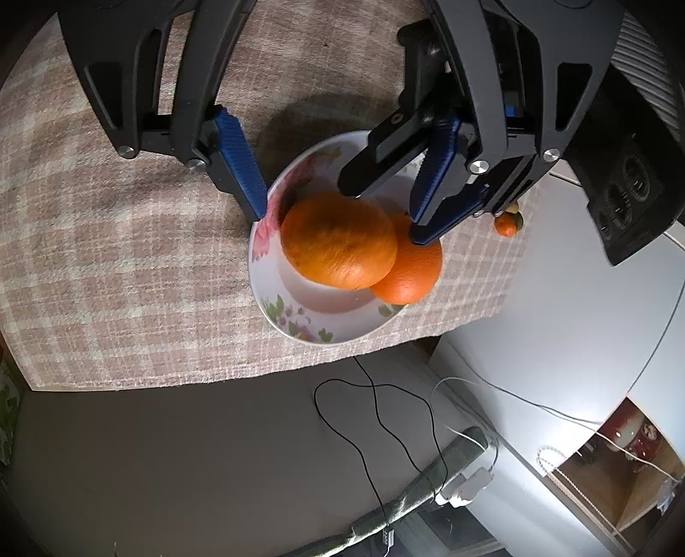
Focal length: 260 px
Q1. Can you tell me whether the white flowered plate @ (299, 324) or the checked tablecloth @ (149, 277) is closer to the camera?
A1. the checked tablecloth

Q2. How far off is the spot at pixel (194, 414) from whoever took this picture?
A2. 43.6 centimetres

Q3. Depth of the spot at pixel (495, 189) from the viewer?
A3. 13.2 centimetres

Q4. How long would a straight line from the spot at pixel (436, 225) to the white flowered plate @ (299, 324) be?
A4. 12.8 centimetres

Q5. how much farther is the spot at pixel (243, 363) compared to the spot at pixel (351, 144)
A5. 8.3 centimetres

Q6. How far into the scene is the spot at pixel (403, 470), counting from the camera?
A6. 41.8 centimetres

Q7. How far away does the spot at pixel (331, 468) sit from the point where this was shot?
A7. 41.1 centimetres

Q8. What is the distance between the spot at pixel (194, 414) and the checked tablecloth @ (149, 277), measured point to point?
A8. 42.5 centimetres

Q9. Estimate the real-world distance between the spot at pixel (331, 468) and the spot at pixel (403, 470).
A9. 14.4 centimetres

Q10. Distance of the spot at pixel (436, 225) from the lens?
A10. 15.7 centimetres

